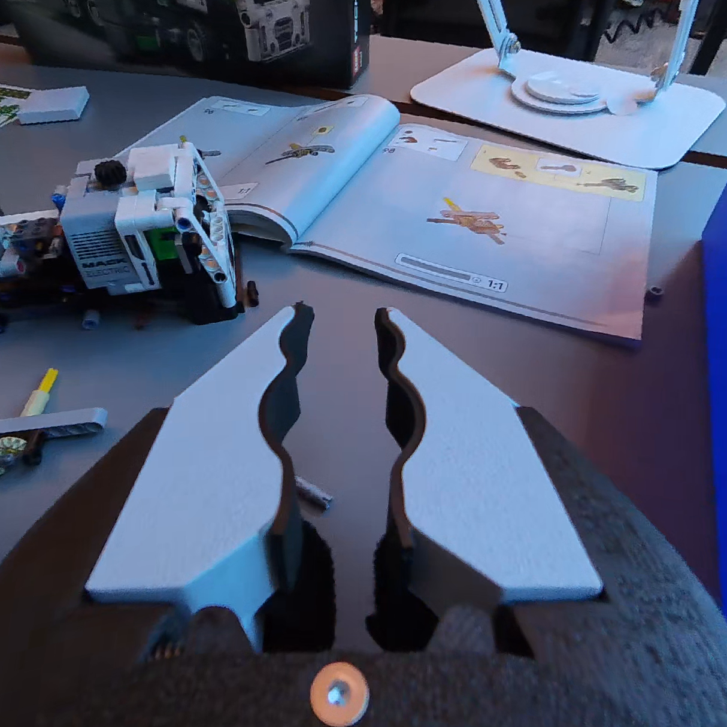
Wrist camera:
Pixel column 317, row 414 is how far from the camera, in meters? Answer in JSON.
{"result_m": 0.215}

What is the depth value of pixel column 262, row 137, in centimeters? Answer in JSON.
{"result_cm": 37.8}

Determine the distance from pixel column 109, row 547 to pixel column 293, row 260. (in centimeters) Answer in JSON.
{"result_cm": 23.4}

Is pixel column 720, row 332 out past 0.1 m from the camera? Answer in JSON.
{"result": true}

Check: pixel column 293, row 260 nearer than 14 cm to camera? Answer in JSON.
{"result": false}

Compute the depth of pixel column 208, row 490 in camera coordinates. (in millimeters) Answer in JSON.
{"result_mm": 76}

